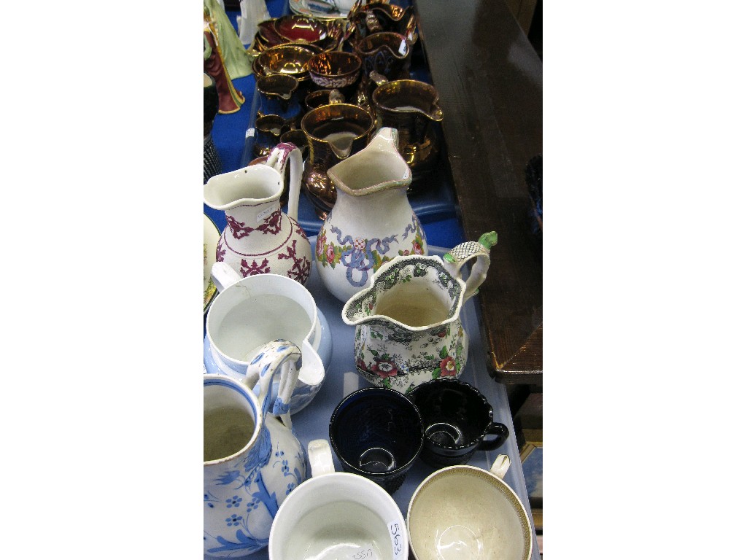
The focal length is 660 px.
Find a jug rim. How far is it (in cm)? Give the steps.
Position in the image: (392, 320)
Endpoints: (343, 305), (465, 287)
Span in pixels = √((465 - 343)² + (305 - 287)²) = 123 px
Actual span ≈ 12.1 cm
Distance = focal length · actual span / span in pixels = 660 · 12.1 / 123 = 64.9 cm
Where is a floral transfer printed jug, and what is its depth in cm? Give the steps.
Position in the image: (368, 216)
Endpoints: (342, 300), (393, 128)
Span in pixels = √((393 - 342)² + (300 - 128)²) = 179 px
Actual span ≈ 19.6 cm
Distance = focal length · actual span / span in pixels = 660 · 19.6 / 179 = 72.3 cm
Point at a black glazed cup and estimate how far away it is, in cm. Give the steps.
Position in the image: (377, 435)
Endpoints: (356, 391), (400, 485)
Span in pixels = √((400 - 356)² + (485 - 391)²) = 104 px
Actual span ≈ 10.7 cm
Distance = focal length · actual span / span in pixels = 660 · 10.7 / 104 = 67.9 cm
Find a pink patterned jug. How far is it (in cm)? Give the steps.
Position in the image: (262, 217)
Endpoints: (254, 165), (268, 273)
Span in pixels = √((268 - 254)² + (273 - 165)²) = 109 px
Actual span ≈ 12.0 cm
Distance = focal length · actual span / span in pixels = 660 · 12.0 / 109 = 72.7 cm
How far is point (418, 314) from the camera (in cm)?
72.9
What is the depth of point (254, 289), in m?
0.698
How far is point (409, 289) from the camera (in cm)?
70.9
